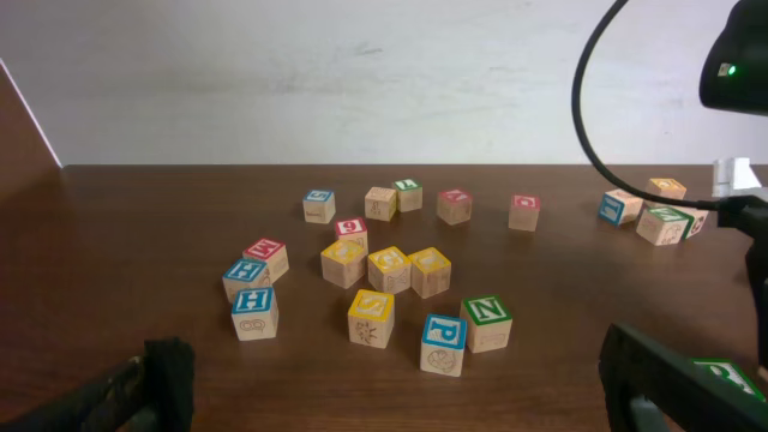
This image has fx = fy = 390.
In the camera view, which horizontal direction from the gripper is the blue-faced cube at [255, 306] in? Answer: left
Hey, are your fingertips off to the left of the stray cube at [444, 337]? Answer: yes
